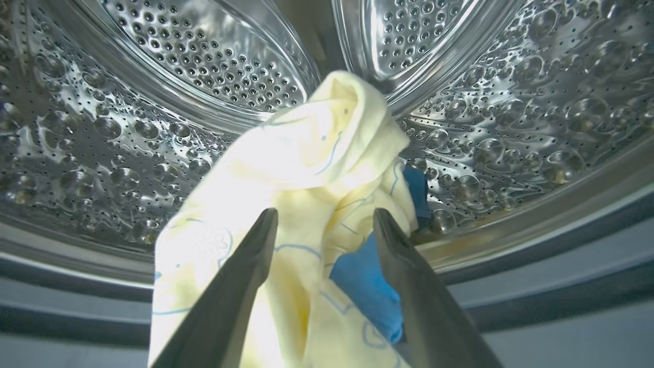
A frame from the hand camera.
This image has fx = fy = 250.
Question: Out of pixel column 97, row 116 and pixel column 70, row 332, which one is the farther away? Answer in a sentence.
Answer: Looking at pixel column 97, row 116 and pixel column 70, row 332, the one further back is pixel column 97, row 116.

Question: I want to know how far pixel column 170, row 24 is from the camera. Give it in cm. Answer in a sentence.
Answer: Pixel column 170, row 24 has a depth from the camera of 27.4 cm.

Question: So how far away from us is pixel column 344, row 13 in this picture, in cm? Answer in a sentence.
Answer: Looking through the camera, pixel column 344, row 13 is about 26.8 cm away.

